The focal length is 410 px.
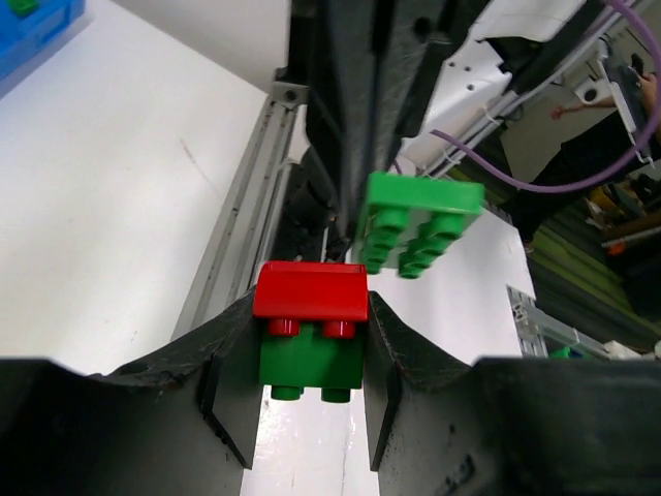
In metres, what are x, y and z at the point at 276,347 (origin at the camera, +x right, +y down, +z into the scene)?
(-0.017, 0.030, 0.125)

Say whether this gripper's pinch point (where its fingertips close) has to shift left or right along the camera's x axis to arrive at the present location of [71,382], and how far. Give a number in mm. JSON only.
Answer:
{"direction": "left", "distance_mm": 20}

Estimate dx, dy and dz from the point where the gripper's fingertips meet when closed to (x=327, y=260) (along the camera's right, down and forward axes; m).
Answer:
(0.002, -0.004, 0.425)

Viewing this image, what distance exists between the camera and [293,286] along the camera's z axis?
122 mm

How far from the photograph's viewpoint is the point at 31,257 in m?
0.37

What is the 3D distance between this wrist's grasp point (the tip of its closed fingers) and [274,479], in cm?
31.3

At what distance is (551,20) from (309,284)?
42.0cm

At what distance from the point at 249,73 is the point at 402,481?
0.77 meters

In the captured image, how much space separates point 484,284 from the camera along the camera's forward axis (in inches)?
30.70

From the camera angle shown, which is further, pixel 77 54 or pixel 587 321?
pixel 587 321

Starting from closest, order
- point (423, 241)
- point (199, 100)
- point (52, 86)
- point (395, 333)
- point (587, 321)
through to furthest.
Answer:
point (395, 333), point (423, 241), point (52, 86), point (199, 100), point (587, 321)

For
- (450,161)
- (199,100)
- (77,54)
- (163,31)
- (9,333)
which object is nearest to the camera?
(9,333)

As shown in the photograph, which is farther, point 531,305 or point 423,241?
point 531,305

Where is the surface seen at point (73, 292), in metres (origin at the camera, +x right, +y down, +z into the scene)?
(-0.241, 0.039, 0.378)

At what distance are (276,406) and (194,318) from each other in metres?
0.13

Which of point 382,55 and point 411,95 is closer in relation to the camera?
point 382,55

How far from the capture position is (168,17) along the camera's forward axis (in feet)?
2.18

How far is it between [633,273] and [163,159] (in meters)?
4.81

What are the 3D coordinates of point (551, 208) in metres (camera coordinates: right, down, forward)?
(1.877, -0.370, 3.428)

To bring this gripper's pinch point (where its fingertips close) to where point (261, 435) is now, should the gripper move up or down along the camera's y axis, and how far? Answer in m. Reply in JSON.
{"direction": "down", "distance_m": 0.165}

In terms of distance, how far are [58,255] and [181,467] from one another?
1.311ft

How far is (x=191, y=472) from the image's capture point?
72mm

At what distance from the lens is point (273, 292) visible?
0.12 meters

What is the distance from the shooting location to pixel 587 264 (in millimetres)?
3777

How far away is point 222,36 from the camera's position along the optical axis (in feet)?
2.29

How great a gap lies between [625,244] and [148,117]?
485.7 centimetres

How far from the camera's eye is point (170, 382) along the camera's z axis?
6.2 cm
